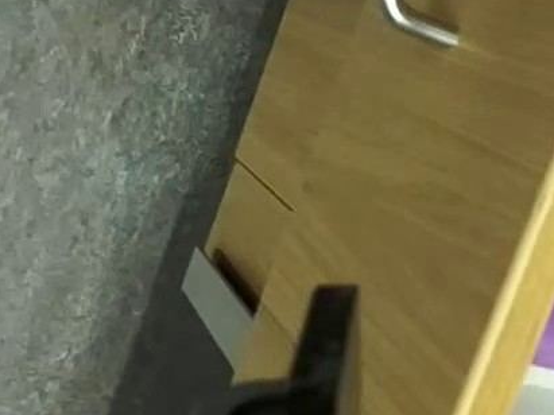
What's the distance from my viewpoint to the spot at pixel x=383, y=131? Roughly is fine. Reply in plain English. I'd say 35cm.
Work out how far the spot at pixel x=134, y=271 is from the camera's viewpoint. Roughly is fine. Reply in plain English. It's about 113cm away.
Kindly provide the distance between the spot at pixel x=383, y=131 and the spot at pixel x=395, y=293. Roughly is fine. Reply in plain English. 6cm
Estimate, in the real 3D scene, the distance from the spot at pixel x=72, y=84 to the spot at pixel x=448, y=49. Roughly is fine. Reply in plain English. That's roughly 77cm.
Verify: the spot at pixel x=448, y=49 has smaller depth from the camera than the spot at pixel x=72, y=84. Yes
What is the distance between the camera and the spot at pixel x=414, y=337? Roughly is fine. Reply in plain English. I'd say 31cm.
